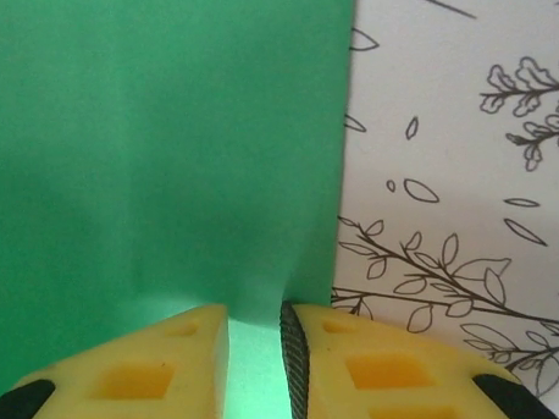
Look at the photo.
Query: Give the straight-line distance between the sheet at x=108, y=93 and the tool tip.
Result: 0.053 m.
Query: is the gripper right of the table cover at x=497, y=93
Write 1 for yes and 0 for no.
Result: 0
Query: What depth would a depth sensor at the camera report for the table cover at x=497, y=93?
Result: 0.058 m.
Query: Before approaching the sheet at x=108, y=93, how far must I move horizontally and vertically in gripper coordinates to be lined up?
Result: Left: 0.029 m, up: 0.042 m.
